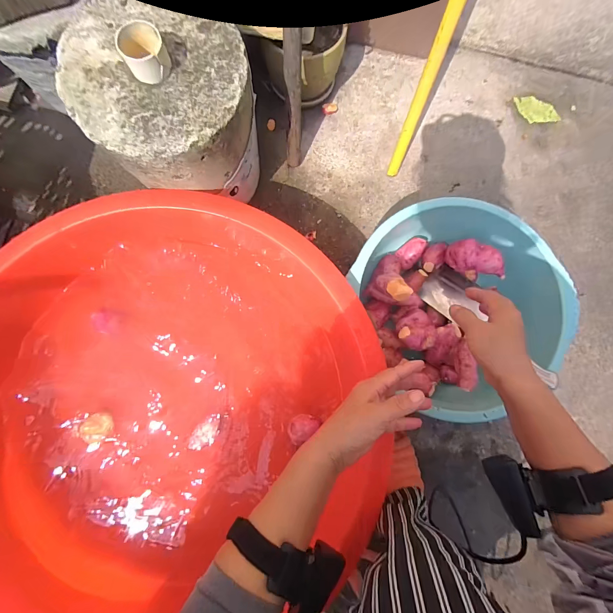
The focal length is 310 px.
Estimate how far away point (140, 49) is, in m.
0.342
